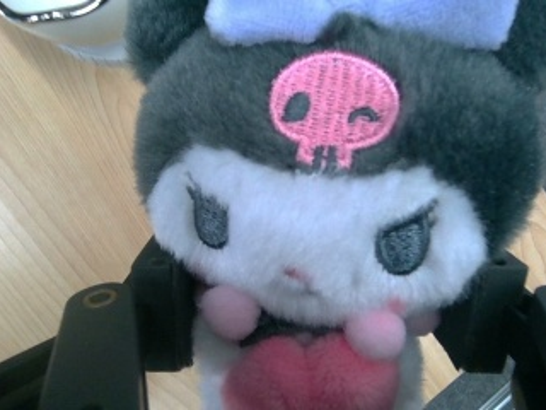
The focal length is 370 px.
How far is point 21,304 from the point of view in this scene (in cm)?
29.8

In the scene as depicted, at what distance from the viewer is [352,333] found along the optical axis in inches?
2.68

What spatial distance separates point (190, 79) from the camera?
6.1cm

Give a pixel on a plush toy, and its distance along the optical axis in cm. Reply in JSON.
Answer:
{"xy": [331, 204], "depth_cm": 6.2}

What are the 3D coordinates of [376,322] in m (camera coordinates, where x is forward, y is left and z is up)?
(0.067, -0.019, -0.021)

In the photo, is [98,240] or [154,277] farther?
[98,240]

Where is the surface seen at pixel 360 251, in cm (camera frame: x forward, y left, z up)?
(6.4, -1.5, -0.8)

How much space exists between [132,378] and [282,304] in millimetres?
29

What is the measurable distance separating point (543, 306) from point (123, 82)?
1.049ft

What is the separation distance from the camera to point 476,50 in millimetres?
57

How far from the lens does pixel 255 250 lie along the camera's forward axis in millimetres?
67

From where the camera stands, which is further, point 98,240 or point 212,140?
point 98,240

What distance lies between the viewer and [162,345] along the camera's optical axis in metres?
0.08

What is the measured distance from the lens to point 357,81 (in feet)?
0.18

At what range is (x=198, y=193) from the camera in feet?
0.22

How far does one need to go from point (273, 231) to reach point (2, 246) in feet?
1.05
